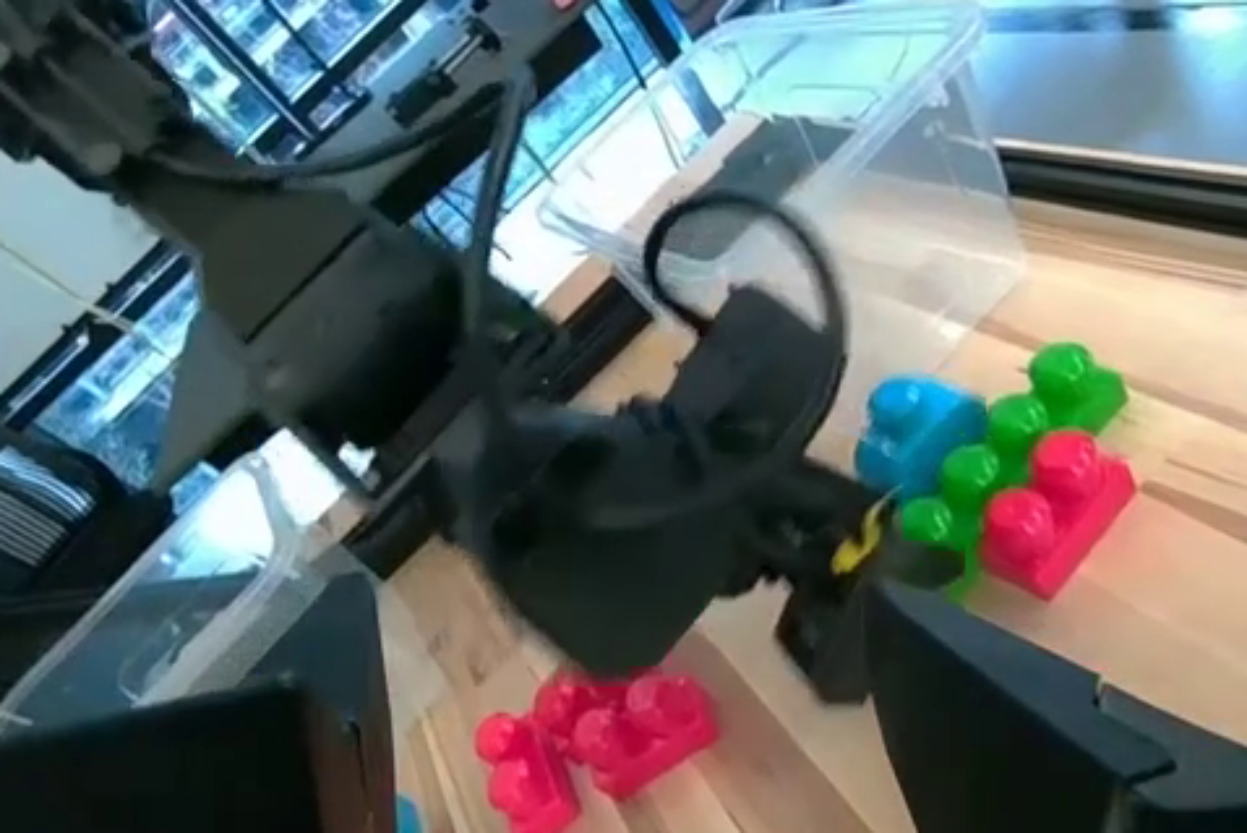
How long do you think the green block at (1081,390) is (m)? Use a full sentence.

The real-world length of the green block at (1081,390) comes to approximately 0.044 m.

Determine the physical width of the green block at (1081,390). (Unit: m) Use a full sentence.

To grasp the green block at (1081,390), the gripper must open about 0.031 m.

